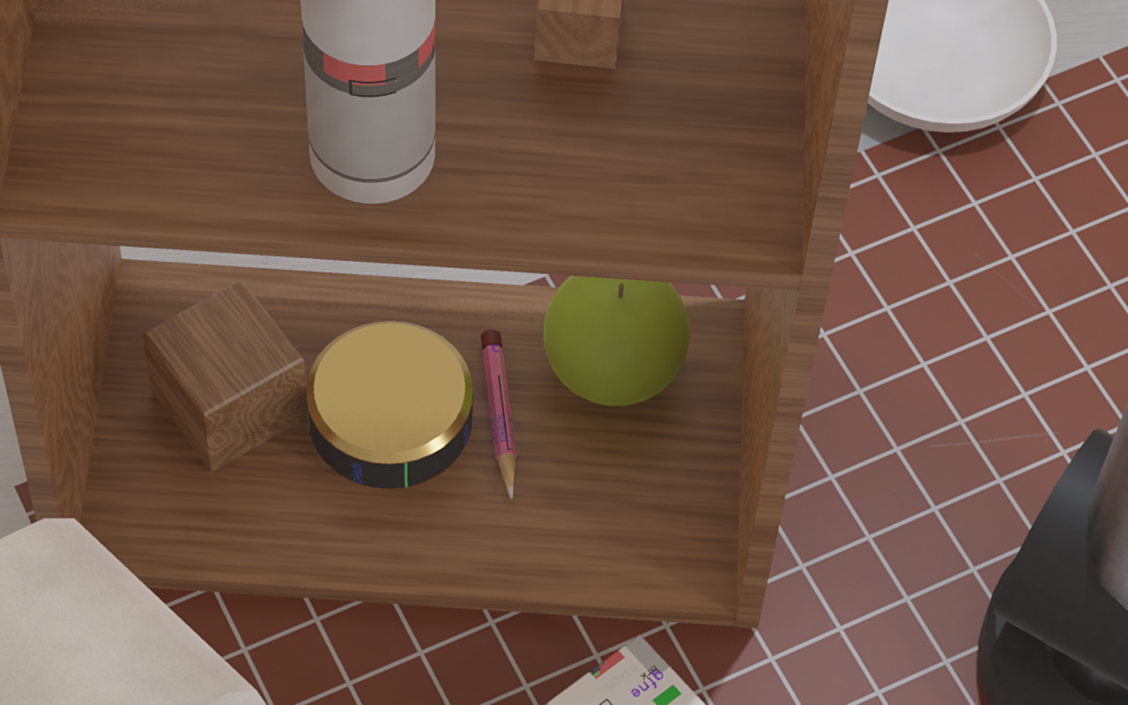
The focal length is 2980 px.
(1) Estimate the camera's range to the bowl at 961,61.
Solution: 1.70 m
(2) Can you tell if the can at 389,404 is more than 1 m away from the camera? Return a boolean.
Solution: True
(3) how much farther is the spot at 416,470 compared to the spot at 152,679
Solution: 0.47 m
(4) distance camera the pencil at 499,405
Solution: 1.54 m
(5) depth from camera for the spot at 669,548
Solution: 1.51 m
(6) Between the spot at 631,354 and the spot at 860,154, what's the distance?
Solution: 0.24 m
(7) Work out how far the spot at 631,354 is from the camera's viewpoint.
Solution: 1.51 m
